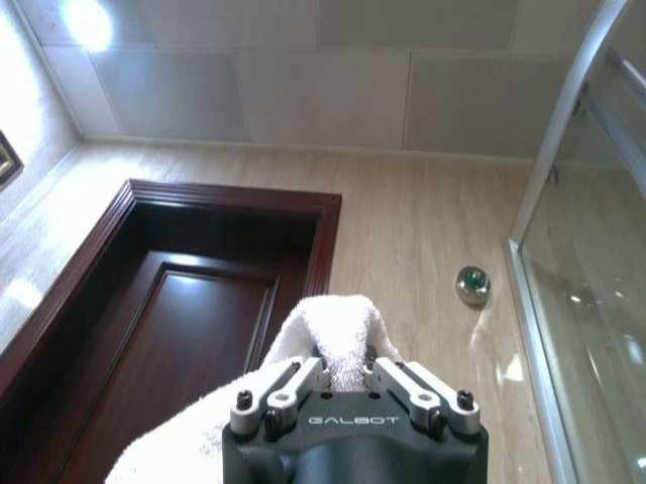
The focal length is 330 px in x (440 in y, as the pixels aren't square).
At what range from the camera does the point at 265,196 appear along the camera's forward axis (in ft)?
3.742

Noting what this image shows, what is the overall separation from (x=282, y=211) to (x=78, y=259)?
652 mm

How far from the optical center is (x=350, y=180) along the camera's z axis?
1.191 metres

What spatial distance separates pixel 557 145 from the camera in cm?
74.0

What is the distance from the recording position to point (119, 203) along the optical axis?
1.172m

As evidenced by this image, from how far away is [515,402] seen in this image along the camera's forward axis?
723 mm

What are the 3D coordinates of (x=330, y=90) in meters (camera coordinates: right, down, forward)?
(0.022, -0.416, 1.157)

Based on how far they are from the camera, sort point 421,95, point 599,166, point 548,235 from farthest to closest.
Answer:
point 421,95
point 548,235
point 599,166

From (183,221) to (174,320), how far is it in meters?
0.288

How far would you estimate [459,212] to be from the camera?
3.482 feet

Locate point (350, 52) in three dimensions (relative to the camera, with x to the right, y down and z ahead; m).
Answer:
(0.087, -0.482, 1.079)

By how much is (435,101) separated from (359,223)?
1.364ft

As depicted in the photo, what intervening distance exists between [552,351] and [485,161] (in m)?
0.624

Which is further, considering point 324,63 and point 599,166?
point 324,63

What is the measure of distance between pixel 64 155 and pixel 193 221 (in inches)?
29.41

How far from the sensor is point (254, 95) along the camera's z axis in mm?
1223

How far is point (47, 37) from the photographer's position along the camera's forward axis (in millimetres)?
1251

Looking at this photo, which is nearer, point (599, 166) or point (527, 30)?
point (599, 166)

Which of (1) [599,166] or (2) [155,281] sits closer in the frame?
(1) [599,166]

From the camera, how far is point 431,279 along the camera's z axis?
926mm

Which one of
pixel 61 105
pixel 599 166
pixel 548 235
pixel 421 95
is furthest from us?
pixel 61 105

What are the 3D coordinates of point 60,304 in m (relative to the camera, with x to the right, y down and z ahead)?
(-0.761, 0.126, 0.928)

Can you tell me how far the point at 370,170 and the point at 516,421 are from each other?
0.755 m
